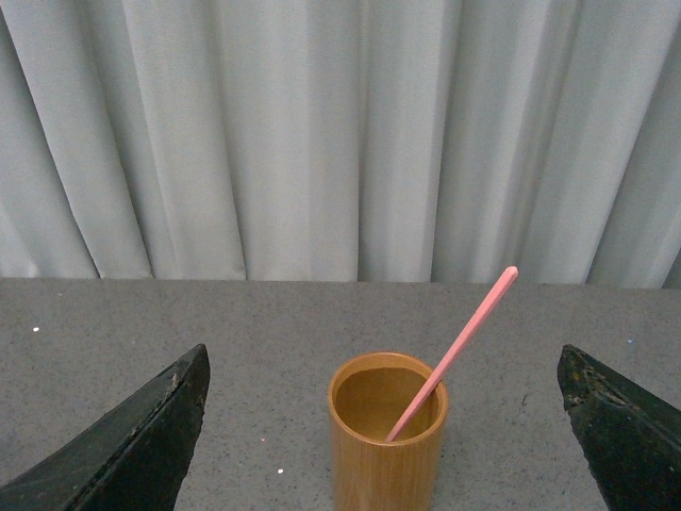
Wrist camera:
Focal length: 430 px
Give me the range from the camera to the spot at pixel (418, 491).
Somewhere near 30 centimetres.
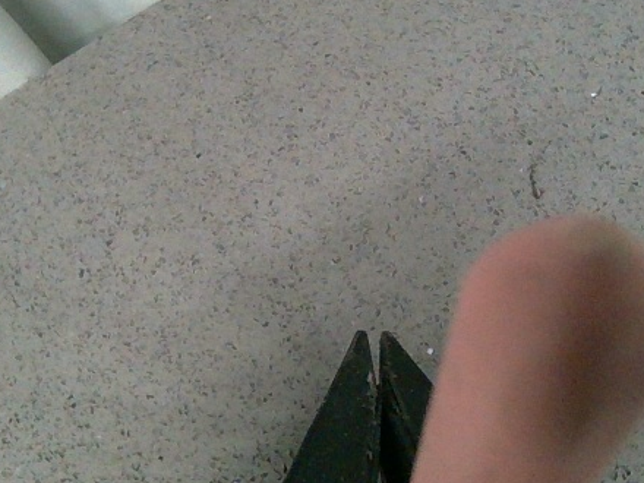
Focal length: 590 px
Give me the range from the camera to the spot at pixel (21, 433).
Somewhere near 26 centimetres.
